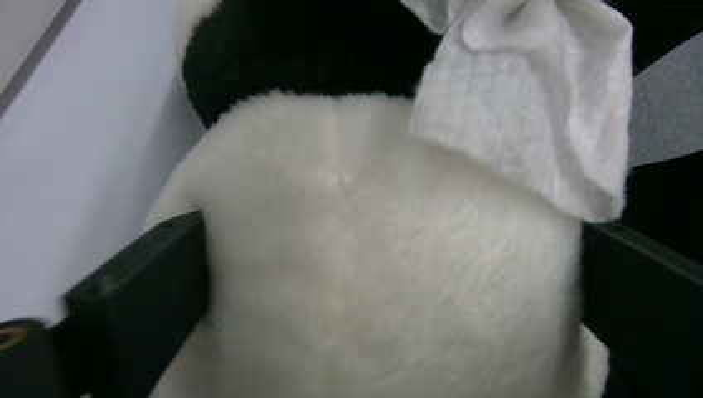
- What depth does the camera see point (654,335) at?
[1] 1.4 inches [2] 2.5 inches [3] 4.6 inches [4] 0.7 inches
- 2
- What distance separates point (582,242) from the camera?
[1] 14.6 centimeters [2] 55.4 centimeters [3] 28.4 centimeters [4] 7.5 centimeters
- 4
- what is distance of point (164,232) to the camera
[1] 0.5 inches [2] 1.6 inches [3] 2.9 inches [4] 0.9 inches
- 3
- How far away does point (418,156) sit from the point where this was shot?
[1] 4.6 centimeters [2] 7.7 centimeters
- 2
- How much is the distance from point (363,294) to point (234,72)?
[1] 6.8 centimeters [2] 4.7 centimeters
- 1
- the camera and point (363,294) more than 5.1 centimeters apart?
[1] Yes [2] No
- 1
